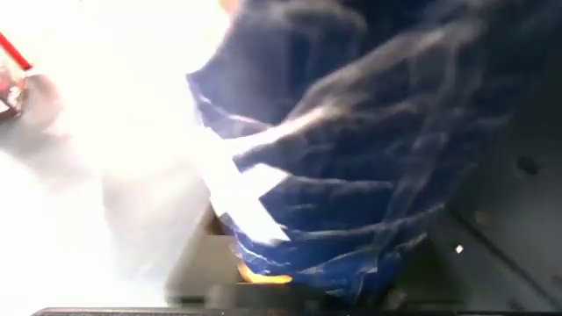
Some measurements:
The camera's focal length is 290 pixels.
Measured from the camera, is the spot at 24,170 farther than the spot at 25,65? No.
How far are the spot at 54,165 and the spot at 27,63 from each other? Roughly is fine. ~17 centimetres.
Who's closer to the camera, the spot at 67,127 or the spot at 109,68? The spot at 67,127.
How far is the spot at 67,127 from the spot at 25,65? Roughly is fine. ~13 centimetres.
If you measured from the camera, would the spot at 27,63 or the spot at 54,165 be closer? The spot at 54,165.
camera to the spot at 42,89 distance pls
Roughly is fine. ~32 centimetres.
